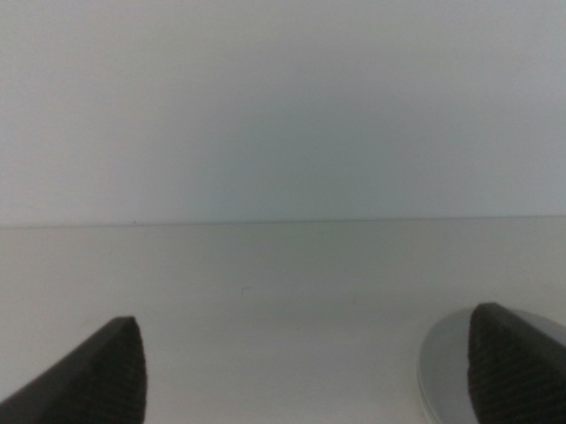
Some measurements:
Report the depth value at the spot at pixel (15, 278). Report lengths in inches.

I'd estimate 21.4 in.

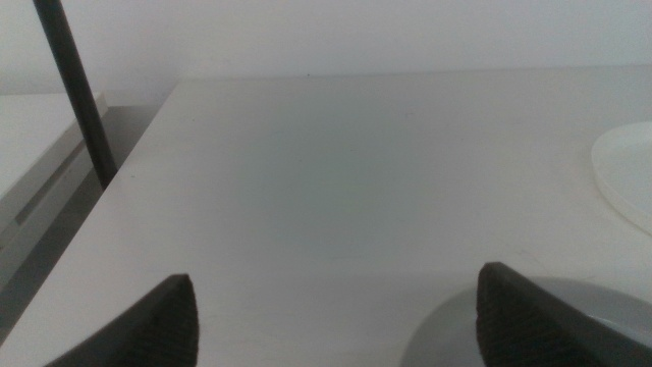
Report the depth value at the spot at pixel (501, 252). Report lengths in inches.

I'd estimate 12.7 in.

